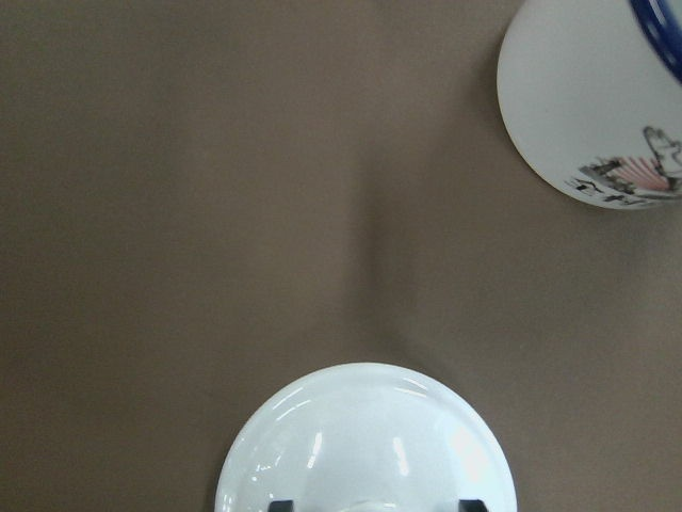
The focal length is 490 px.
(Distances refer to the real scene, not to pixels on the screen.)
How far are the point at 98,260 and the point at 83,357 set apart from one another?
0.123 feet

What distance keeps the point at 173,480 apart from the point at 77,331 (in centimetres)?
6.8

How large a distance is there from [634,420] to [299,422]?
0.13 metres

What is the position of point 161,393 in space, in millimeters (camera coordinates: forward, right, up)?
(189, -69, -52)

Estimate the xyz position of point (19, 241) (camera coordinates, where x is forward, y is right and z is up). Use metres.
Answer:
(0.191, -0.125, 0.006)

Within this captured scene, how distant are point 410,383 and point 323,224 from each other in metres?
0.07

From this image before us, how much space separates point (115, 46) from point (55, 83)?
0.03m

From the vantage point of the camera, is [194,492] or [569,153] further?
[194,492]

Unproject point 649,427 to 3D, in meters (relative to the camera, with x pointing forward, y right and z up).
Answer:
(0.191, 0.120, -0.066)

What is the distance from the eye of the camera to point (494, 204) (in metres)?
0.19

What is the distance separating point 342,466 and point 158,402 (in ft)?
0.24

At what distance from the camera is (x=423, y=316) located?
0.629 ft

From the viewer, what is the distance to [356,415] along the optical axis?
177 mm

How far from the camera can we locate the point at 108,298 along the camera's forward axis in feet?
0.63

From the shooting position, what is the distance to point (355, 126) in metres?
0.19

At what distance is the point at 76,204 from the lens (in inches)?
7.57

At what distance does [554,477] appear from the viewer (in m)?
0.19

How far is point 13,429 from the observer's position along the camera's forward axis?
0.19 m

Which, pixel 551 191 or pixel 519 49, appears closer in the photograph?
pixel 519 49

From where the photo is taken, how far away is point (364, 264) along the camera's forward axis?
0.19 m

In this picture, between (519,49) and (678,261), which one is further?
(678,261)
